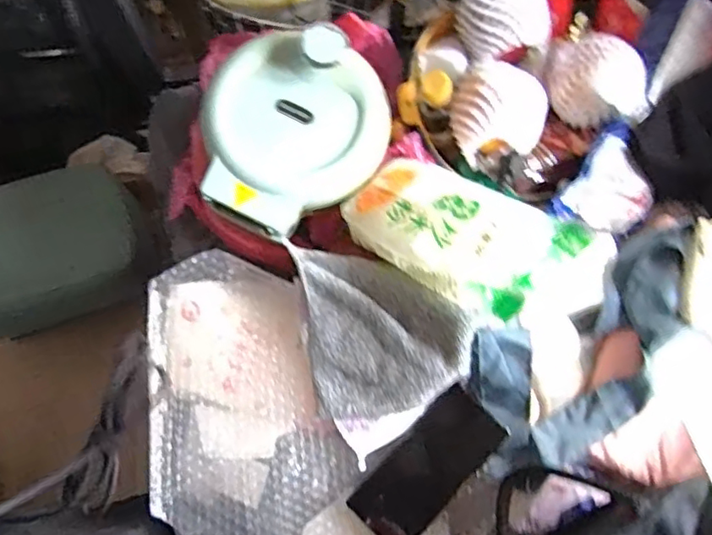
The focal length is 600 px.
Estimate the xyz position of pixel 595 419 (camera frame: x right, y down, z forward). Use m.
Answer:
(0.226, 0.143, 0.570)

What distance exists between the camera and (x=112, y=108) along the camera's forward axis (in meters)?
1.037

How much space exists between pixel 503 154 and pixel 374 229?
0.537 feet

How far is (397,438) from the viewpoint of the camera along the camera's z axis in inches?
23.30

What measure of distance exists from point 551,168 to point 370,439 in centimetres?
34.8

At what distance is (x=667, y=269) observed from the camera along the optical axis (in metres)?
0.552

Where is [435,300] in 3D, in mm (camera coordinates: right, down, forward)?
(73, 30, 550)

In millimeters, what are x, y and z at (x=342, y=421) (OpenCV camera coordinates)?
(-14, 152, 599)

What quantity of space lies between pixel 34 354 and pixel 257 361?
73.9 centimetres

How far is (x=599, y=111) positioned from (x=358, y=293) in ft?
1.066

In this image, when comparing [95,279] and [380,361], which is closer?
[380,361]

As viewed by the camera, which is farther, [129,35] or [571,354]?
[129,35]

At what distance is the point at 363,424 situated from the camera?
1.955 ft

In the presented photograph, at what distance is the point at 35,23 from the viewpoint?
84.4cm

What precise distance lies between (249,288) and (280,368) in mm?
94

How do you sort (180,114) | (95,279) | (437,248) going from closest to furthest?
1. (437,248)
2. (180,114)
3. (95,279)

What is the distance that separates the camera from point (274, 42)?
63.4 cm

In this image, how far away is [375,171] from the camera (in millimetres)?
633

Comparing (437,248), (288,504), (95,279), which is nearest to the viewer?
(437,248)

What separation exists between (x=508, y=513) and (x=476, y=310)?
7.37 inches

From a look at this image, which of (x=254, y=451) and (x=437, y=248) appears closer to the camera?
(x=437, y=248)

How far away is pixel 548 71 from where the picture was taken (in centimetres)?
66.9

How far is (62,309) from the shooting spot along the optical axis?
3.358 ft
